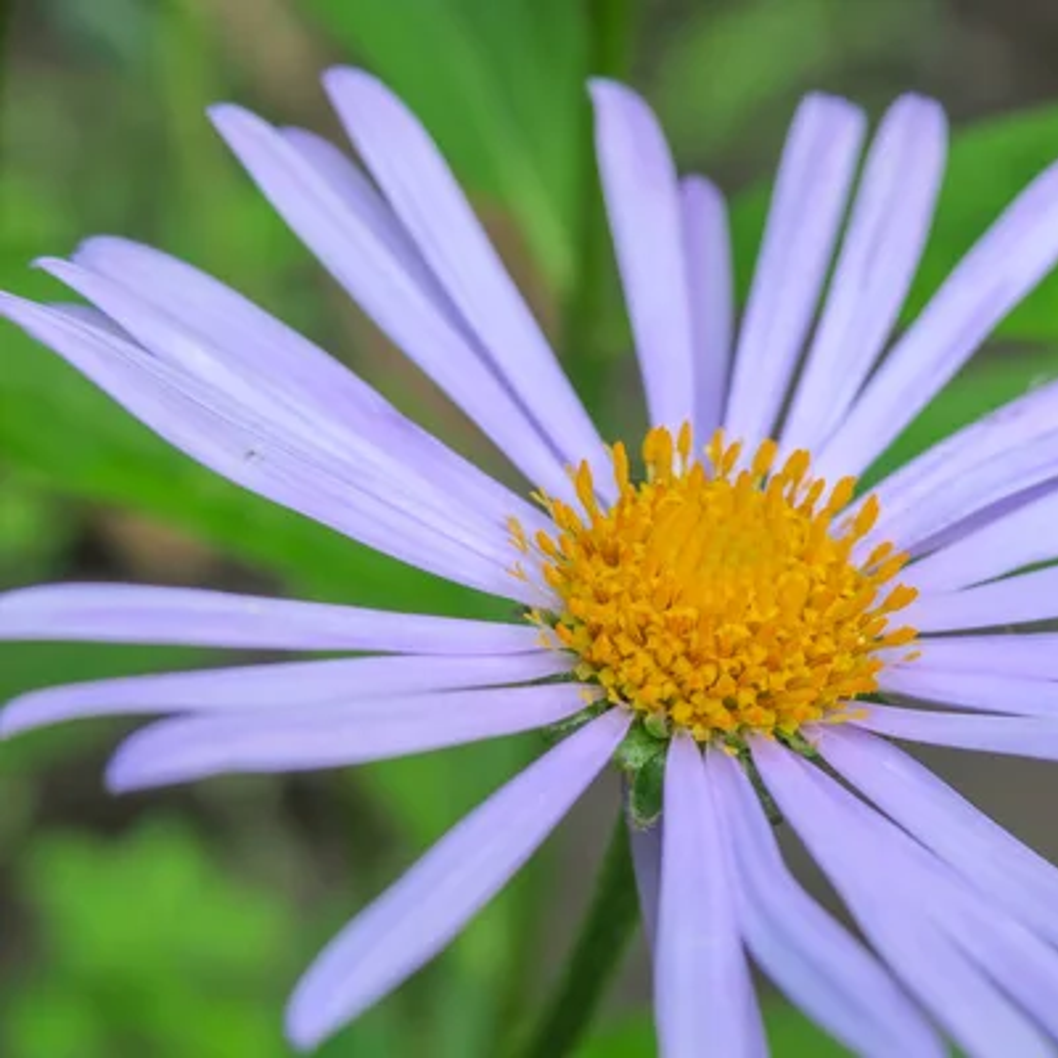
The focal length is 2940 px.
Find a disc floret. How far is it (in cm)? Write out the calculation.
Pixel: (720, 588)
Opposite edges: (514, 540), (911, 630)
Span in the image = sqrt((911 - 514)^2 + (630 - 540)^2) = 407 px
Physical span ≈ 1.4 cm
Distance = focal length * physical span / span in the image = 2940 * 1.4 / 407 = 10.1 cm
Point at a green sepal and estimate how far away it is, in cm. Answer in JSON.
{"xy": [644, 773], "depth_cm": 9.2}
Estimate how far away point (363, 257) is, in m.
0.099
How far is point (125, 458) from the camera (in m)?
0.107
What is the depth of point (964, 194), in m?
0.119
